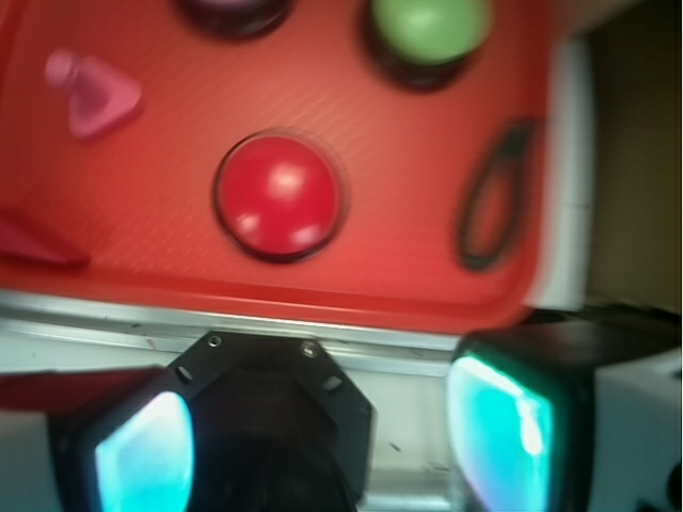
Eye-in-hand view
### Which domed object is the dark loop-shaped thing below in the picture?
The dark loop is below the green dome.

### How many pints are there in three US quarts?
There are six US pints in three US quarts.

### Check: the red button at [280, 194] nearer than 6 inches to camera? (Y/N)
N

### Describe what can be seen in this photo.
A red tray holds a shiny red dome with a dark rim, a green dome, part of a purple one, a pink piece with a rounded knob, and a dark loop-shaped object. A pointed red piece lies at the left. At the bottom are a black gripper and its two fingers, which have glowing blue-green pads.

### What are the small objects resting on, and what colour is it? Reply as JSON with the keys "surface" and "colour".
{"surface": "tray", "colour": "red"}

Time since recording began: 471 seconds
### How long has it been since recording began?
471 seconds

